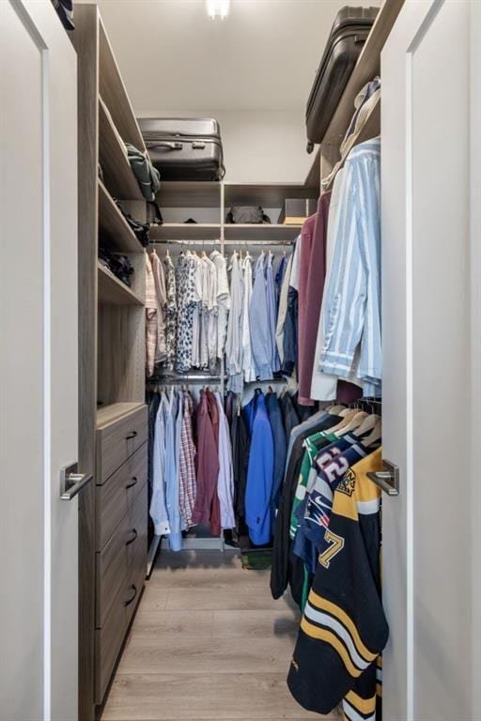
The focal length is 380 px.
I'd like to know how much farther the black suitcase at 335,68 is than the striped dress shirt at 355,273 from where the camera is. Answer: about 0.29 m
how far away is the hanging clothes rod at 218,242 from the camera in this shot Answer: about 2.79 m
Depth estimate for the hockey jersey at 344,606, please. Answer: about 1.18 m
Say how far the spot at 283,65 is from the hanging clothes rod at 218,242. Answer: about 1.18 m
